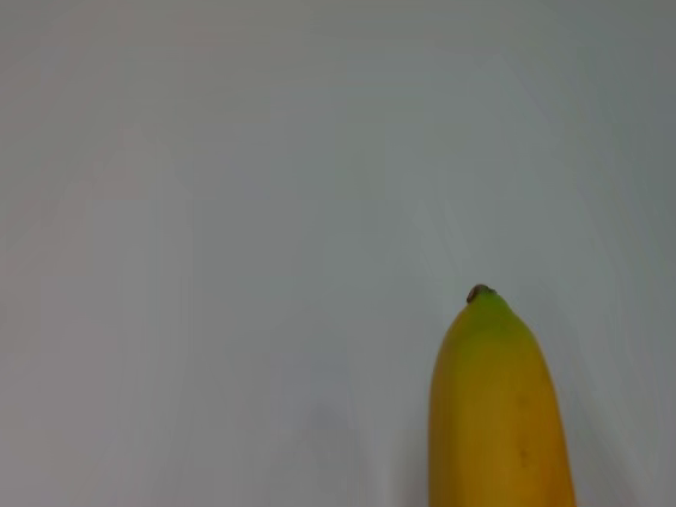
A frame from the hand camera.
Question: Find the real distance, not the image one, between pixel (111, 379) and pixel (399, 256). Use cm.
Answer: 13.3 cm

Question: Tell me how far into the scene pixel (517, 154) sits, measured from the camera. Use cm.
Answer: 37.0 cm

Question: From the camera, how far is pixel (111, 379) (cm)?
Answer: 29.0 cm

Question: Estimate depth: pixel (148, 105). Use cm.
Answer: 38.8 cm

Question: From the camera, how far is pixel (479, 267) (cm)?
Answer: 32.6 cm

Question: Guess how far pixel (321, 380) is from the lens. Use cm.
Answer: 29.1 cm

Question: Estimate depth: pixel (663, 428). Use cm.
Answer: 28.1 cm

